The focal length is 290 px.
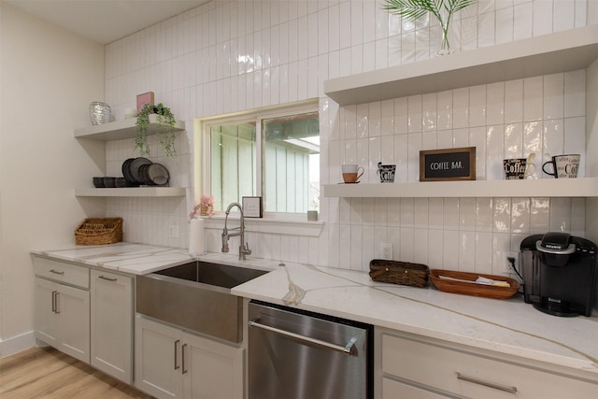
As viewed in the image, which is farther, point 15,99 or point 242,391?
point 15,99

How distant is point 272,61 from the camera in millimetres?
2047

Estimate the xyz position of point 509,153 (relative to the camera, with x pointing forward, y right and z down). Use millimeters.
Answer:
(1406, 1029, -224)

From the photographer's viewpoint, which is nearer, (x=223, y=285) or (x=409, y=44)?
(x=409, y=44)

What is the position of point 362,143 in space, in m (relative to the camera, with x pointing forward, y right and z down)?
(1.75, 0.38, -0.34)

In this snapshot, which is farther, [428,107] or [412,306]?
[428,107]

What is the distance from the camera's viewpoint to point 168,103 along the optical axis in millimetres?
2541

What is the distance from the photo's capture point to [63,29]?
105 inches

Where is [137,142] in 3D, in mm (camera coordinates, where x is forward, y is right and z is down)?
(2426, -1358, -480)

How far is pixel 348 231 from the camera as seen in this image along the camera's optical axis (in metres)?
1.79

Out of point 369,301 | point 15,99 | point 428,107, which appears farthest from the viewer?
point 15,99

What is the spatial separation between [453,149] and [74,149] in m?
3.20

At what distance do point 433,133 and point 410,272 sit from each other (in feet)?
2.47

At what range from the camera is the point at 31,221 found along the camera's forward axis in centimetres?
243

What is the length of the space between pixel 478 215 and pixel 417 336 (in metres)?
0.77

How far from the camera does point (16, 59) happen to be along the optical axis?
2.36 metres

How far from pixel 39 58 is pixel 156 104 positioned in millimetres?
1040

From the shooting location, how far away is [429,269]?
1529mm

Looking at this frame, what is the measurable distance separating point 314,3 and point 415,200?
1427 millimetres

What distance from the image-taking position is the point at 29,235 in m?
2.42

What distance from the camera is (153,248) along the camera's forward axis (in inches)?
98.9

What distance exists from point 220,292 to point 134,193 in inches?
58.7

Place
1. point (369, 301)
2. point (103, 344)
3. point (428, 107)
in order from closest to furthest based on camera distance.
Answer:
point (369, 301) < point (428, 107) < point (103, 344)
